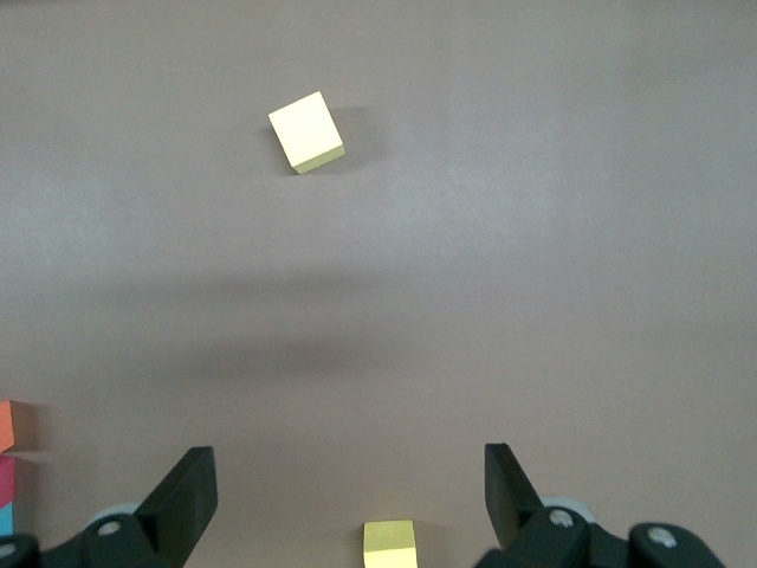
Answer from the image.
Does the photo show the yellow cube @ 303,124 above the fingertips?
yes
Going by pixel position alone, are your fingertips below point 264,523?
no
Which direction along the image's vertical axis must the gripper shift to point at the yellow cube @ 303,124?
up
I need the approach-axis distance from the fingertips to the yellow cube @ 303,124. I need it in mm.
approximately 347 mm
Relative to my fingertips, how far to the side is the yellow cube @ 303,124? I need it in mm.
69 mm to the left
